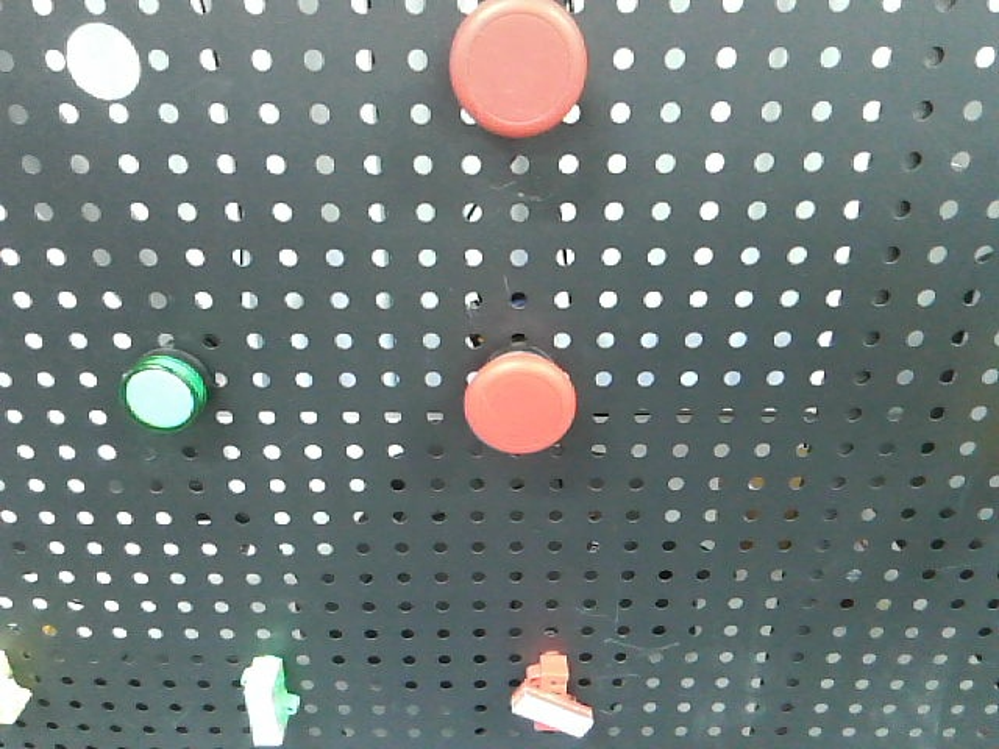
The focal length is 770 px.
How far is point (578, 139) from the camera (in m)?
0.247
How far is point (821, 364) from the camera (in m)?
0.283
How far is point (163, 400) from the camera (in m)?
0.274
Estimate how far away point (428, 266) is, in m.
0.267
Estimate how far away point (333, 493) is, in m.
0.306
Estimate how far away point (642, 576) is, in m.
0.327
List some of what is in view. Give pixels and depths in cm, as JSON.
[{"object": "black perforated pegboard panel", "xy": [303, 202], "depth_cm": 25.5}, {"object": "green round push button", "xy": [163, 392], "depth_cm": 27.3}]
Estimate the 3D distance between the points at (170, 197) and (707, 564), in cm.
25.1
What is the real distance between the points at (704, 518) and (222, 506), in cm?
19.6
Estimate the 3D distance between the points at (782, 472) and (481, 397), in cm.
13.0
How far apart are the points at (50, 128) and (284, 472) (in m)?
0.142
